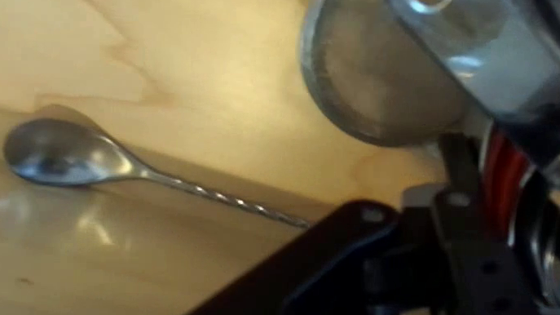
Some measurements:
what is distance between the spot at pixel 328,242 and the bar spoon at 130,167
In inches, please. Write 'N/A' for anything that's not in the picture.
Approximately 6.1 in
